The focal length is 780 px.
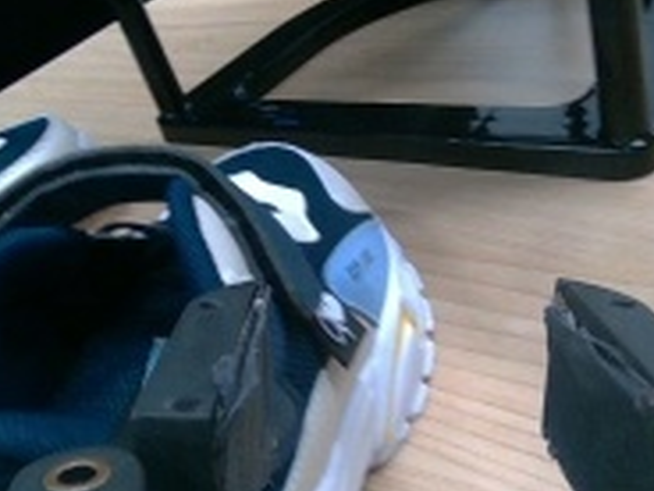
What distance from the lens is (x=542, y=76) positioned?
35.6 centimetres

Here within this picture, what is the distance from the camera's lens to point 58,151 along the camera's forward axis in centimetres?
35.8

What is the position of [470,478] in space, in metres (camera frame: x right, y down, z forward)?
(0.036, 0.059, 0.190)

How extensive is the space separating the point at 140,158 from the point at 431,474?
0.350ft

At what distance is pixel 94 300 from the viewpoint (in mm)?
181

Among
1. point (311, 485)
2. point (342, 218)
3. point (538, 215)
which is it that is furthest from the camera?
point (538, 215)

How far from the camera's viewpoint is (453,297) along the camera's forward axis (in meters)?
0.251

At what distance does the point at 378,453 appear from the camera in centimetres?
19.7

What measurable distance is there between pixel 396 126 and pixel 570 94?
0.076 meters

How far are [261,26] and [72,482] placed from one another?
0.512m

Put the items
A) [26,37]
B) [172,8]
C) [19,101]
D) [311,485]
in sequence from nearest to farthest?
[311,485] < [19,101] < [172,8] < [26,37]

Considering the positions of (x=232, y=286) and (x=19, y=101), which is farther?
(x=19, y=101)

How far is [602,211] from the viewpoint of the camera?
262 millimetres

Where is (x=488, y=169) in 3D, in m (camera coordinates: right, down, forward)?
(0.064, -0.030, 0.306)

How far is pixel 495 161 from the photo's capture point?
30.2 cm

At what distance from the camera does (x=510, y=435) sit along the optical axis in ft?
0.649

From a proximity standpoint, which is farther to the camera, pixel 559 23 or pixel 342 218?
pixel 559 23

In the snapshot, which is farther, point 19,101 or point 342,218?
point 19,101

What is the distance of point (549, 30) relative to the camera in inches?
15.47

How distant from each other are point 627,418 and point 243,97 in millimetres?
373

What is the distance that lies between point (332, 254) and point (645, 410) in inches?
5.33

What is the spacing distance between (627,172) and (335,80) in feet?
0.649

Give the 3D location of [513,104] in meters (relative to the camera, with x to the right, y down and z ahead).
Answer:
(0.083, -0.061, 0.344)
